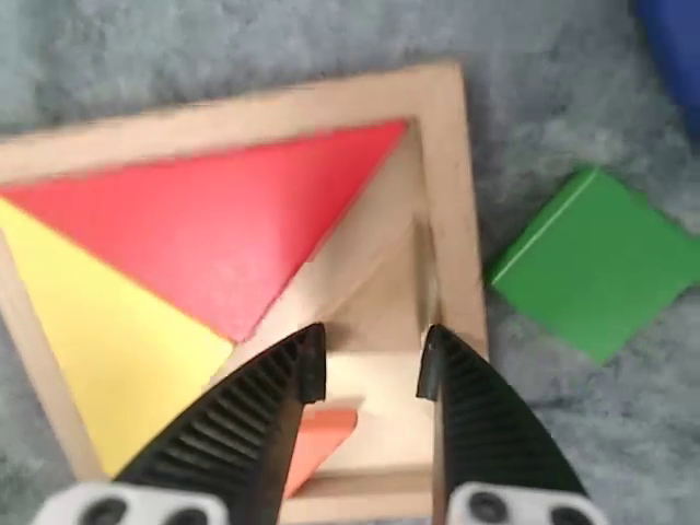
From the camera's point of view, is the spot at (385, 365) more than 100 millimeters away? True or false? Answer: true
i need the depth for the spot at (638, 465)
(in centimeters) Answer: Somewhere near 14.4 centimeters.
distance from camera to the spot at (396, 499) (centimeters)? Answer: 14.5 centimeters.
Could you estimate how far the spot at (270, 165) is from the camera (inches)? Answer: 4.5 inches, roughly.
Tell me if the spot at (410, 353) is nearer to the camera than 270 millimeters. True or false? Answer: true
